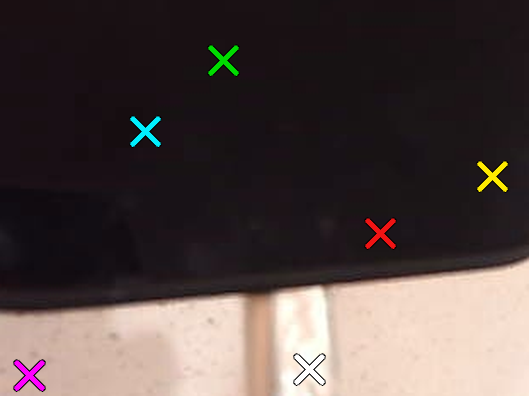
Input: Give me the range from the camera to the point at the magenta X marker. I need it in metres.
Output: ~0.165 meters
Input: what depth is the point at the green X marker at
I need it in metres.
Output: ~0.083 meters
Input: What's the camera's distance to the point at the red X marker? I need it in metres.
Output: ~0.084 meters
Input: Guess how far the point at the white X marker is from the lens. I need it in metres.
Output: ~0.083 meters
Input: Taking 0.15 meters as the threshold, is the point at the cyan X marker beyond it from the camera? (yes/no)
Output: No
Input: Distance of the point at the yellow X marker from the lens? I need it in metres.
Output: ~0.089 meters
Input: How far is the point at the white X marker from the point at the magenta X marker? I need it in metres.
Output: ~0.099 meters
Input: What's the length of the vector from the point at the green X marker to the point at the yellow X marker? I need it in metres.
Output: ~0.034 meters
